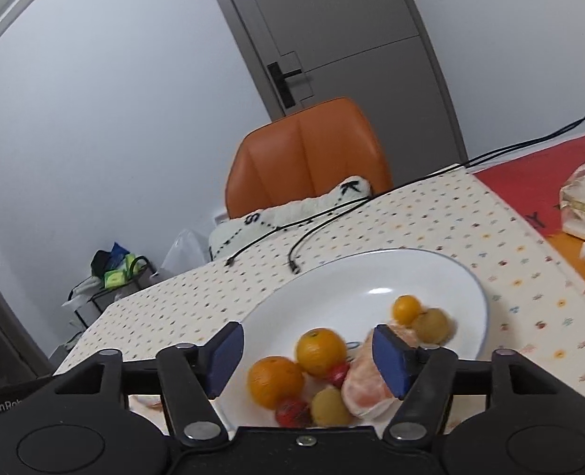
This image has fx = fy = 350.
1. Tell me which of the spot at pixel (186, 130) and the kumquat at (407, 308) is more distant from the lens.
The spot at pixel (186, 130).
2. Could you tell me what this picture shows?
A white plate of assorted fruit sits on a patterned tablecloth in front of a black gripper, with an orange-brown chair and a grey door in the background.
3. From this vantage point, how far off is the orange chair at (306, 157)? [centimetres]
Around 93 centimetres.
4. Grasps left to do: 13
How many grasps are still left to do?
There are 13 grasps left to do.
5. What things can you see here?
I can see a white plate, several pieces of fruit, a patterned tablecloth, black cables, an orange-brown chair, a grey door and black gripper parts.
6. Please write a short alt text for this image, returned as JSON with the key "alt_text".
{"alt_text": "Black gripper in front of a white plate of fruit on a patterned tablecloth"}
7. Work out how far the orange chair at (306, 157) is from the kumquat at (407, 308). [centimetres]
Around 73 centimetres.
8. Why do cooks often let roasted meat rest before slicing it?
Resting helps the meat keep more of its juices when it is cut.
